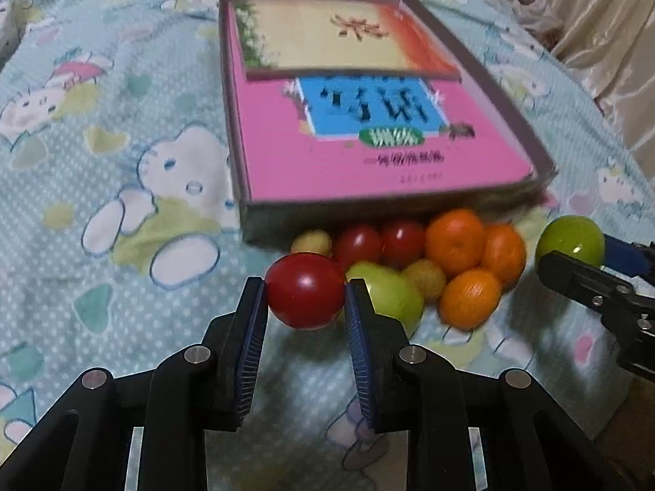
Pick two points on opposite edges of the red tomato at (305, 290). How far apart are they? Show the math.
Real size ~ 2.7 cm
Endpoints: (305, 253), (305, 328)
Size in pixels = 328 - 253 = 75 px
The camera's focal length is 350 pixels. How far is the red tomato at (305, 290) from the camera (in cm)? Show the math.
Distance = focal length * real size / size in pixels = 350 * 2.7 / 75 = 12.6 cm
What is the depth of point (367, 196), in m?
0.17
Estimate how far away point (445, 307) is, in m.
0.18
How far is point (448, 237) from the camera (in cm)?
18.6
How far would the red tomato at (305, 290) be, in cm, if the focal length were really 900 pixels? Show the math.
Distance = focal length * real size / size in pixels = 900 * 2.7 / 75 = 32.4 cm
